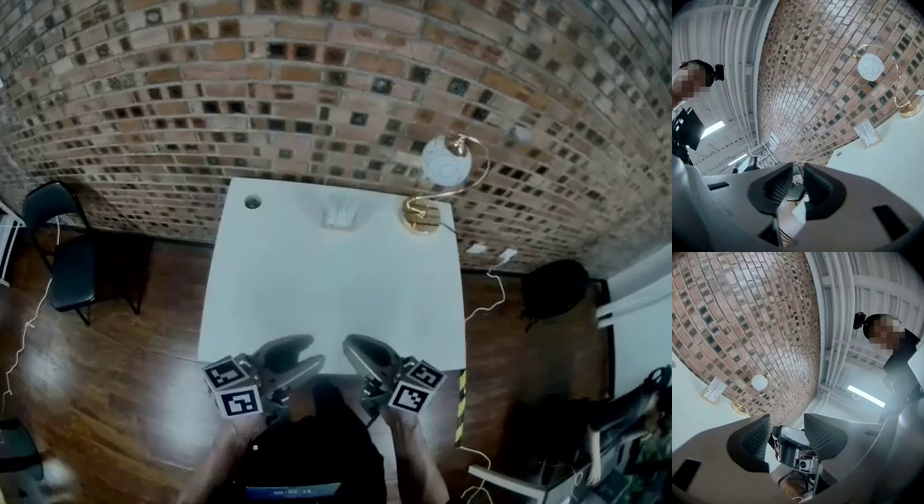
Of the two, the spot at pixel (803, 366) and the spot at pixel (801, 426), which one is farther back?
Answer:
The spot at pixel (801, 426).
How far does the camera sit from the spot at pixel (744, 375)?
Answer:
1.7 feet.
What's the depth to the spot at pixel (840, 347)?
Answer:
4.4 feet.
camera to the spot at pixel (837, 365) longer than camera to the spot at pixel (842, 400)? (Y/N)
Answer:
N.
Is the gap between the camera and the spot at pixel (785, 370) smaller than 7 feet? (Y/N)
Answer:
Y.
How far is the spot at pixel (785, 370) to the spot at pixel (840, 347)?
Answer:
4.0 feet.
